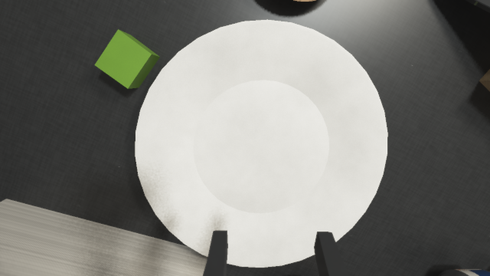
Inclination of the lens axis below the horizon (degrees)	78
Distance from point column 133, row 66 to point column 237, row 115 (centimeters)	9
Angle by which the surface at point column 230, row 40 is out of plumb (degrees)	70
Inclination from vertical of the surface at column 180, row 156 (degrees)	70
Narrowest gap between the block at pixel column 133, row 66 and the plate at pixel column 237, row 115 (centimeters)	1
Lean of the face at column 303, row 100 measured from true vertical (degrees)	90
